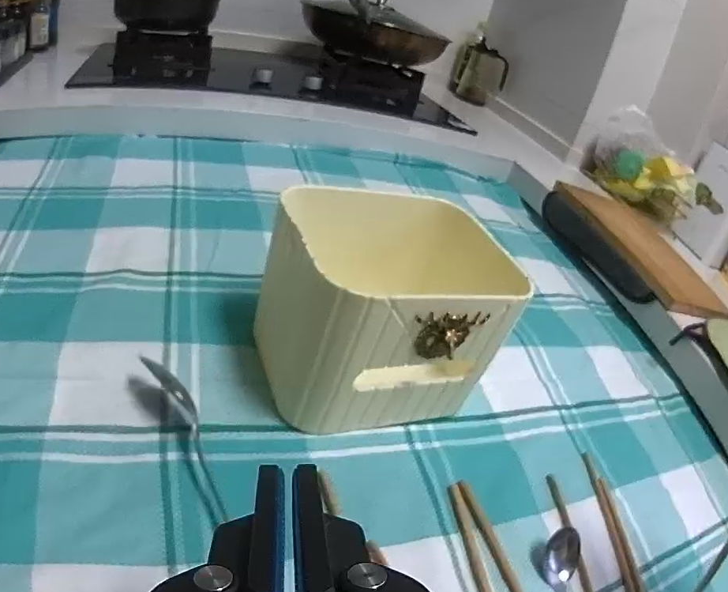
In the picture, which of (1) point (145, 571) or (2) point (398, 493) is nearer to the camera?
(1) point (145, 571)

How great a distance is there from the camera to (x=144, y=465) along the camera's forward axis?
10.30 inches

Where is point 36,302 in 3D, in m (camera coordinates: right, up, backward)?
(-0.265, 0.001, -0.334)

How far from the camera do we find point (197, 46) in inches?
31.76

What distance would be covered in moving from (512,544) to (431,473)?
7.9 centimetres

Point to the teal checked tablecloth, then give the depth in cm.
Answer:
[10,322], 30.9 cm

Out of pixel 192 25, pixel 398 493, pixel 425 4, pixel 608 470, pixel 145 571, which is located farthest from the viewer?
pixel 425 4

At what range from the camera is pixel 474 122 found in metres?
1.03

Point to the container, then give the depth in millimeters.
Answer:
[388, 305], 263 millimeters

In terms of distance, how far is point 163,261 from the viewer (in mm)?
423

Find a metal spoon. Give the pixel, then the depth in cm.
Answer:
[179,390], 31.5 cm

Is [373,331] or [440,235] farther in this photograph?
[440,235]

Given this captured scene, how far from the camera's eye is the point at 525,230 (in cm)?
75.2

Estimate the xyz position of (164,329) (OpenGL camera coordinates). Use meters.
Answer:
(-0.154, -0.024, -0.357)

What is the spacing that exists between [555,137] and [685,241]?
37.4 cm

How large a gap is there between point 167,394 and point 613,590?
36.4cm

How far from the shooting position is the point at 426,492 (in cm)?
31.2

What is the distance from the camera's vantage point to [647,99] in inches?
37.53

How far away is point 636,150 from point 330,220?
839 mm

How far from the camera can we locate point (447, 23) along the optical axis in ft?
3.98
